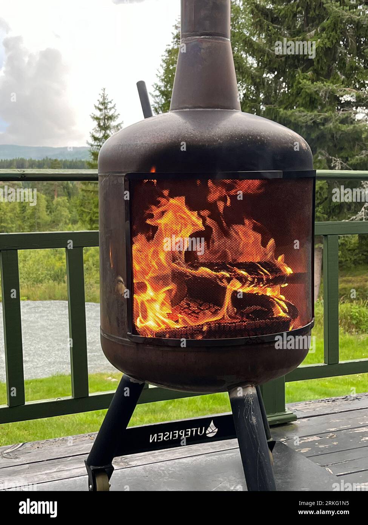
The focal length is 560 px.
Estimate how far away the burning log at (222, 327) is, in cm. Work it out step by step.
Opposite edges: (155, 337), (290, 324)
True size: about 37.0 cm
Size in the image = sqrt((290 - 155)^2 + (337 - 324)^2) = 136 px
Depth = focal length * true size / size in the image = 560 * 37.0 / 136 = 152.4 cm
